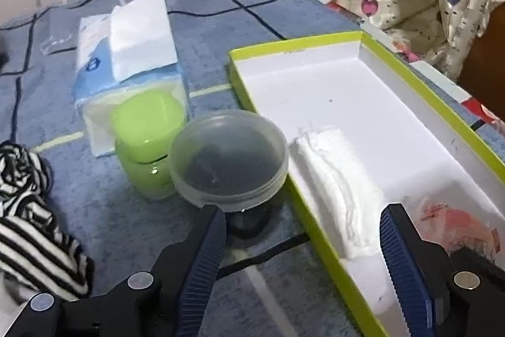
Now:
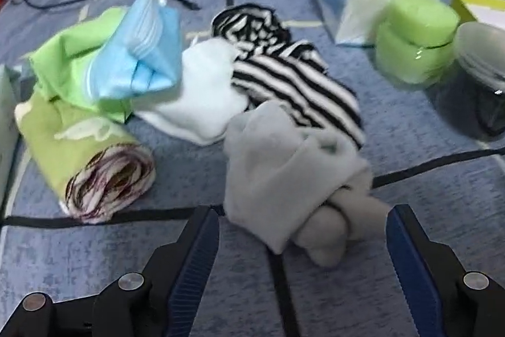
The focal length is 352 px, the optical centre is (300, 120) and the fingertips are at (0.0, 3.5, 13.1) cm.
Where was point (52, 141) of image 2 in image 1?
out of view
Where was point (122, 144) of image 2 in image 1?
out of view
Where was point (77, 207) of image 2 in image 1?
out of view
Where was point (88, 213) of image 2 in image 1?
out of view
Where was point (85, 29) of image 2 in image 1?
out of view
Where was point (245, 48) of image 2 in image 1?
[6, 192]
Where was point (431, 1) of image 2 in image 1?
[158, 100]
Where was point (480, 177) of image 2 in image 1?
[222, 302]
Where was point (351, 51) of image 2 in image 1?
[110, 161]
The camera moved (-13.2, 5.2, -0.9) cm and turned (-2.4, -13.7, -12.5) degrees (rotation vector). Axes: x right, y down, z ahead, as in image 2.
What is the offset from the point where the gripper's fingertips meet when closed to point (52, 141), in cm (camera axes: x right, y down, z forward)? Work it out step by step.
Match in image 1: out of view, so can't triangulate
Depth: about 15.1 cm
Right of the camera: about -13.0 cm
Down from the camera: about 1.1 cm
From the fingertips = (right, down, depth) - fingertips = (-13.0, 1.1, 15.1) - (0.0, 3.5, 13.1) = (-13.0, -2.4, 2.0) cm
Between the fingers? no
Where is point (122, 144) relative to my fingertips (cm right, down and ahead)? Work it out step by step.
Match in image 1: out of view, so can't triangulate
Depth: about 15.2 cm
Right of the camera: about -8.5 cm
Down from the camera: about 1.1 cm
From the fingertips = (right, down, depth) - fingertips = (-8.5, 1.1, 15.2) - (0.0, 3.5, 13.1) = (-8.5, -2.4, 2.1) cm
Between the fingers? no
